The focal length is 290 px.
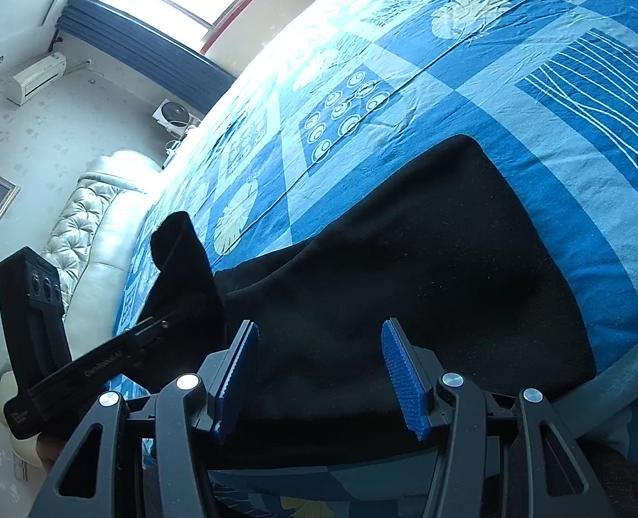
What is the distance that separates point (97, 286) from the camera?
1072mm

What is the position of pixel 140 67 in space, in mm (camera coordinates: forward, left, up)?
(2003, 1863, 1981)

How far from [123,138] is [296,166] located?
2563 millimetres

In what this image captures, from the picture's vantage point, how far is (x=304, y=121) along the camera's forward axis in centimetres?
41.0

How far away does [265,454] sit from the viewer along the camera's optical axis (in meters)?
0.190

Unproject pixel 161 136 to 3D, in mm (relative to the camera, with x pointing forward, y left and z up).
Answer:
(2329, 1569, 1216)

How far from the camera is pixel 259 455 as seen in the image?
0.631ft

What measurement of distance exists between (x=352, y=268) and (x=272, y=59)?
41.23 inches

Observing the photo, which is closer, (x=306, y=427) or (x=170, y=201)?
(x=306, y=427)

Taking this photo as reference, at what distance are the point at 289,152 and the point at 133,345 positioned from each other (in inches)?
13.54

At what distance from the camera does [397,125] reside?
250 mm

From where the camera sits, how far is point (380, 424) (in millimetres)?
139

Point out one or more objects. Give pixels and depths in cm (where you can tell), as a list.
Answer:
- fan (174, 114): 226.9 cm
- blue patterned sheet (549, 97)
- padded headboard (94, 231): 121.8 cm

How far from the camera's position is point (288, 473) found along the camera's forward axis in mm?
185

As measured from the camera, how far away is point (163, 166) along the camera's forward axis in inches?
74.51

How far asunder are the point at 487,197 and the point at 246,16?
318.7cm

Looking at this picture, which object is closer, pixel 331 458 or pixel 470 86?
pixel 331 458

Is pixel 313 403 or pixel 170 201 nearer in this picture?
pixel 313 403
